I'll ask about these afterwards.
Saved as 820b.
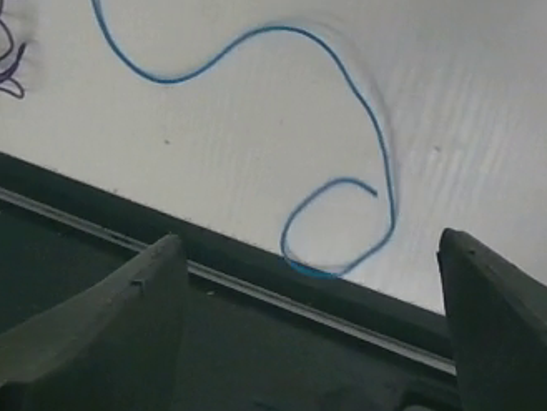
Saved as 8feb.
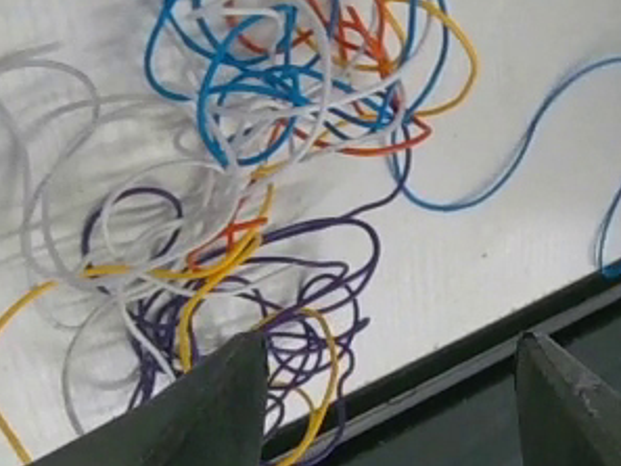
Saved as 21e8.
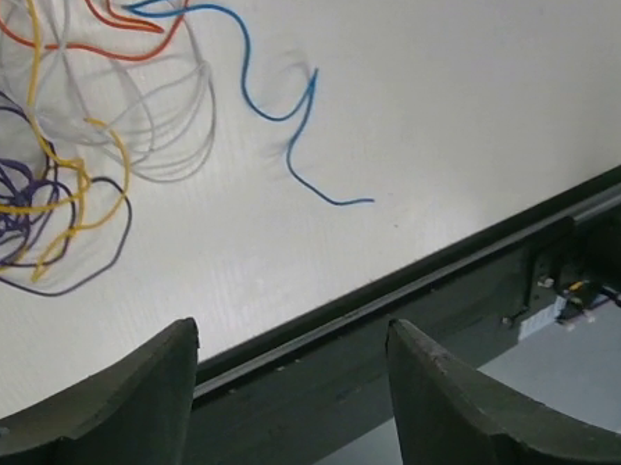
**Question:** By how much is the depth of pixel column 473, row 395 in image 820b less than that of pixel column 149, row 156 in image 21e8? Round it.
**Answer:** 17 cm.

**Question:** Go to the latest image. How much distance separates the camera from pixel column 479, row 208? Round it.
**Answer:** Approx. 46 cm.

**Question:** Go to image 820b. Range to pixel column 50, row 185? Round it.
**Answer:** Approx. 38 cm.

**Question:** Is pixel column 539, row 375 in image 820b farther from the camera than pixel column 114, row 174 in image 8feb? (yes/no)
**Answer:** No.

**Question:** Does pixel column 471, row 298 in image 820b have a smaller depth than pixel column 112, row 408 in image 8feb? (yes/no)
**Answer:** Yes.

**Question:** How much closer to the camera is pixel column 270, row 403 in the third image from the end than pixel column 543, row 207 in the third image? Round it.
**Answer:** 12 cm.

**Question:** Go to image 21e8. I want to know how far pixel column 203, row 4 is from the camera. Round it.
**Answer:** Approx. 27 cm.

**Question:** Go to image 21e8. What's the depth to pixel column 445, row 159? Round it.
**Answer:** Approx. 41 cm.

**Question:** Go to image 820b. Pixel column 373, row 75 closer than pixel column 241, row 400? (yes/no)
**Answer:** Yes.

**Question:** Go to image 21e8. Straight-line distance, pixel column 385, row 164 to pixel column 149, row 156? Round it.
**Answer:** Approx. 16 cm.

